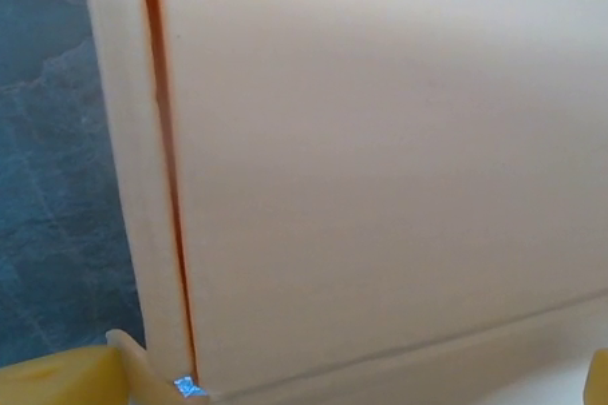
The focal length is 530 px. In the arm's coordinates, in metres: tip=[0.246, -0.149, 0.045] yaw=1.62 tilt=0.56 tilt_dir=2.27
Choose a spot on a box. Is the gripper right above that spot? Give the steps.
Box: at (462, 124)
Where the gripper would land: (355, 372)
Offset right in the image ≈ 0.018 m
Offset up in the image ≈ 0.043 m
Image right, in the arm's axes = (cos(yaw), sin(yaw)) = (cos(1.62), sin(1.62)) = (-0.049, 0.999)
Image up, in the arm's axes = (-sin(yaw), cos(yaw)) = (-0.999, -0.049)
Move = offset right × image right + offset up × image up = 0.018 × (-0.049, 0.999) + 0.043 × (-0.999, -0.049) = (-0.044, 0.016) m
Target = tip + move = (0.246, -0.149) + (-0.044, 0.016) = (0.202, -0.133) m
Length of the move = √((-0.044)² + 0.016²) = 0.047 m
Lined up (within 0.02 m)? 0.047 ≥ 0.02, so no
